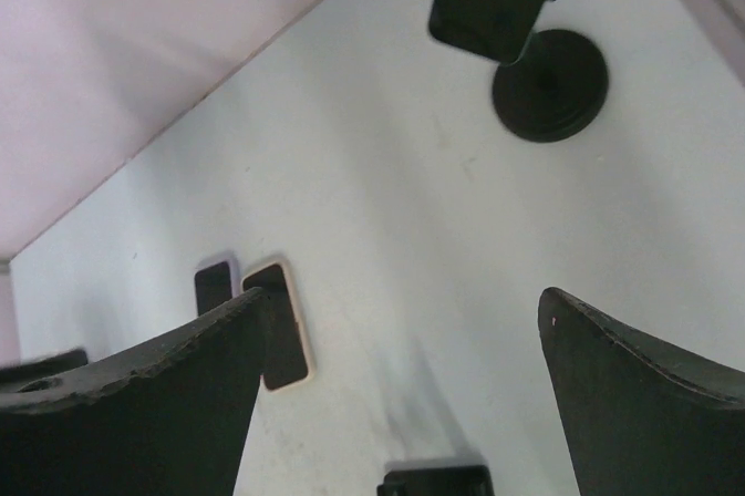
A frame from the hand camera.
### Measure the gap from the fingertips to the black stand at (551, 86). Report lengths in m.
about 0.381 meters

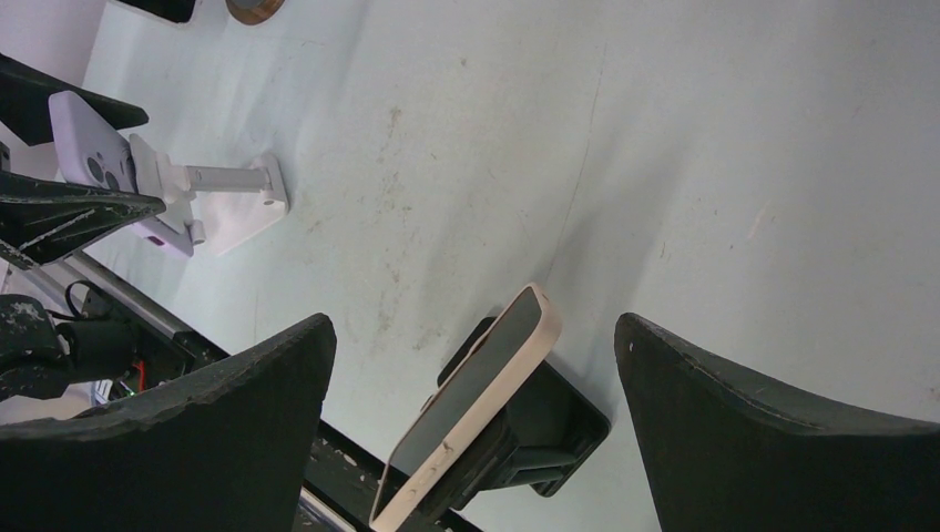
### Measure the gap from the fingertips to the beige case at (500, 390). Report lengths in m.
about 0.086 meters

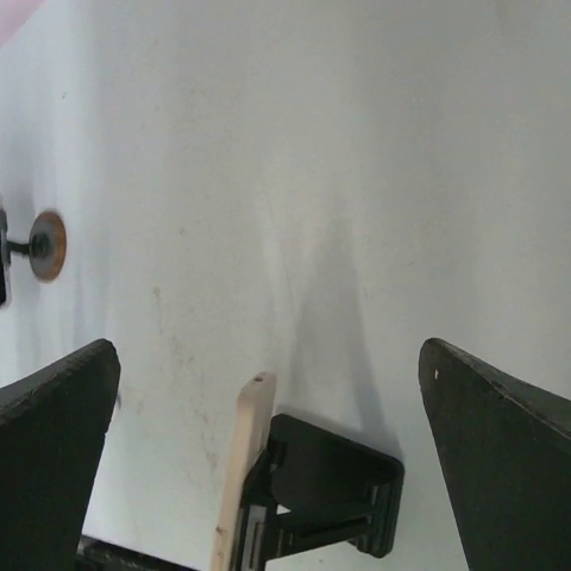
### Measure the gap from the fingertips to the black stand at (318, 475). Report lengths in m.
about 0.255 meters

